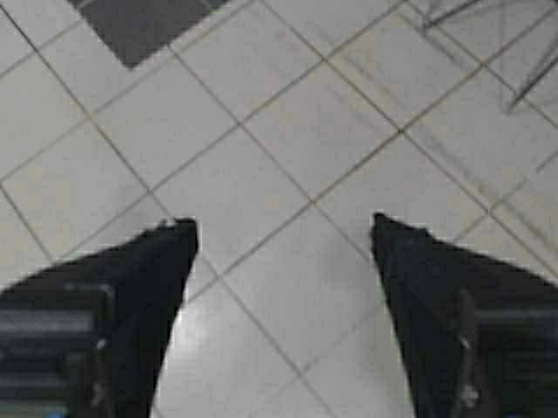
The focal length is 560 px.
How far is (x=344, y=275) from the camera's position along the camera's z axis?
124.1cm

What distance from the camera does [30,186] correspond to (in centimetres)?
135.1

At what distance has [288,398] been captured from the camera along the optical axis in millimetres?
1168

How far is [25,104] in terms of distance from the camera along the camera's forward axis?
142.4 centimetres

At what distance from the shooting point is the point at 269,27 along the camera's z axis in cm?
144.0

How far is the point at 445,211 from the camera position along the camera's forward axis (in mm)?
1265

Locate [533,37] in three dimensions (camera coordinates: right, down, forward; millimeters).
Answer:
(574, -391, 1396)

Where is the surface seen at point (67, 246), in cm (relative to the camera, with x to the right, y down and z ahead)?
(-54.5, 12.3, 129.4)

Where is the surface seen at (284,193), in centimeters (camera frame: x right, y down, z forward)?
(-4.3, -0.1, 130.1)

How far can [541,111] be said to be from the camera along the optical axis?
1.32m

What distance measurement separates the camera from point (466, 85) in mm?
1359

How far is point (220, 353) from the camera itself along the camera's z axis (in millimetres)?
1203

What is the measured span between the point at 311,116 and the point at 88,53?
2.028 ft

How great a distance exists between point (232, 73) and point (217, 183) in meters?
0.29

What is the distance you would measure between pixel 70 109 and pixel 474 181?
1.01m

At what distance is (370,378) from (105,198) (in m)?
0.73

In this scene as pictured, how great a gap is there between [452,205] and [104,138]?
0.85 metres

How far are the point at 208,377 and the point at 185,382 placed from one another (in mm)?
51
